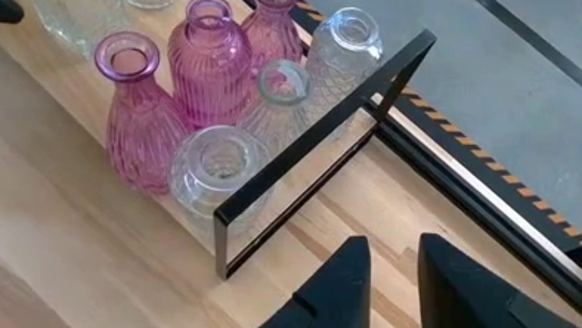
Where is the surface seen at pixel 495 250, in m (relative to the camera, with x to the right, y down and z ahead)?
(0.210, 0.089, 0.469)

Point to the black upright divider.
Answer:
(309, 149)

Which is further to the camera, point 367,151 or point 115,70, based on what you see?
point 367,151

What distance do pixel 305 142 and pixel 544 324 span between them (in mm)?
234

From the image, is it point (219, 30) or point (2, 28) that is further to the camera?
point (2, 28)

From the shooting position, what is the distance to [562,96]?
5.488ft

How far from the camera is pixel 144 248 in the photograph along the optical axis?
43.1 cm

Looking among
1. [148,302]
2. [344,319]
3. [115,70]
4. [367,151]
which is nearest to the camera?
[344,319]

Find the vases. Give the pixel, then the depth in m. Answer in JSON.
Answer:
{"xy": [210, 55], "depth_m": 0.345}

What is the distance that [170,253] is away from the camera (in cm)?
43.2

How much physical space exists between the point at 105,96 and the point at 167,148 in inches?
4.47

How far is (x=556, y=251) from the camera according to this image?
46.6 cm

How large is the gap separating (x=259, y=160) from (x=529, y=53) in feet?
5.713

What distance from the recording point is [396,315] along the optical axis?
0.432 meters

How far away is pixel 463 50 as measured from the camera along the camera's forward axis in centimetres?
169.7

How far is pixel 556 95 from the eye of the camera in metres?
1.673

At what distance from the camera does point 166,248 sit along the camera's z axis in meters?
0.433

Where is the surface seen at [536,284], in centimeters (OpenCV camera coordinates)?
(25.1, 12.3, 46.0)

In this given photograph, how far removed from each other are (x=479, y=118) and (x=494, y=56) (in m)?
0.293
